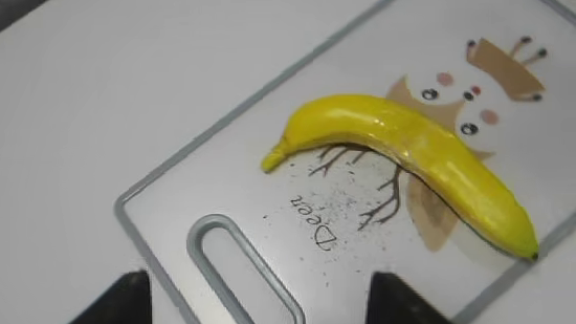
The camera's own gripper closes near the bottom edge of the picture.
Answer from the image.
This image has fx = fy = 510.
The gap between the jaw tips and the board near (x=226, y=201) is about 10.3 in.
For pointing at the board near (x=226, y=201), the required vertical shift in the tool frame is down.
